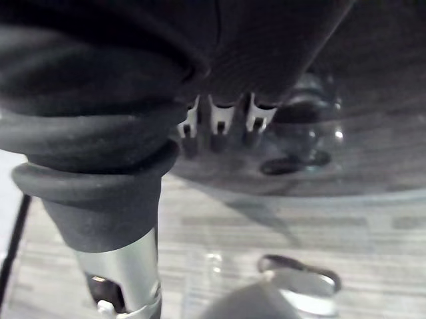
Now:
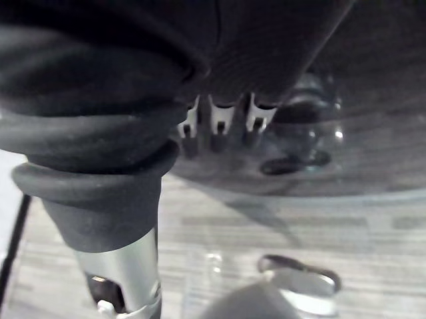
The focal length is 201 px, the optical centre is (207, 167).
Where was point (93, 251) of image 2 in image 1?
on the gripper
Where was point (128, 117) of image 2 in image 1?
on the gripper
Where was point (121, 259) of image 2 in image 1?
on the gripper
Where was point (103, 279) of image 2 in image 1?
on the gripper
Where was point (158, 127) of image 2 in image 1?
on the gripper
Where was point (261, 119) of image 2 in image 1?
on the gripper
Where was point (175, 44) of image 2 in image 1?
on the gripper
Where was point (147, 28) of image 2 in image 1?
on the gripper
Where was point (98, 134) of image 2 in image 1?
on the gripper
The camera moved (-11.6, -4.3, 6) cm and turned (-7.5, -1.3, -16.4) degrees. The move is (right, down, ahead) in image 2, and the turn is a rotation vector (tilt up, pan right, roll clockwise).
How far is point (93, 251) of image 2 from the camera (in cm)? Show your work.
Match in image 1: it moves with the camera, so can't triangulate
Depth by eye ≈ 6.9 cm
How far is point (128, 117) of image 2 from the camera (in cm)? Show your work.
Match in image 1: it moves with the camera, so can't triangulate
Depth by eye ≈ 4.9 cm
